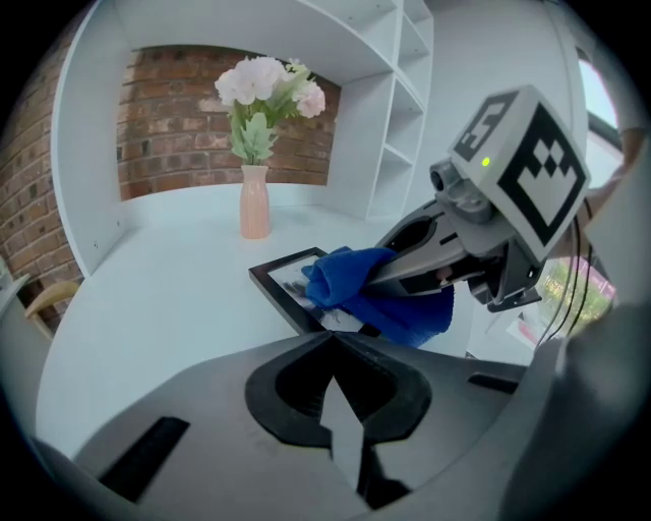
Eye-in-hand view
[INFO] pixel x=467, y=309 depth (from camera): 17.8 centimeters
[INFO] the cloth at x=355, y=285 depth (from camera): 12.0 centimeters
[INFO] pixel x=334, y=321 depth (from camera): 13.4 centimeters
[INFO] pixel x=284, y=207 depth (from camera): 51.8 centimeters
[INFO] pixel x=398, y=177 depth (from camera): 59.9 centimeters
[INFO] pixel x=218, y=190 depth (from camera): 36.8 centimeters
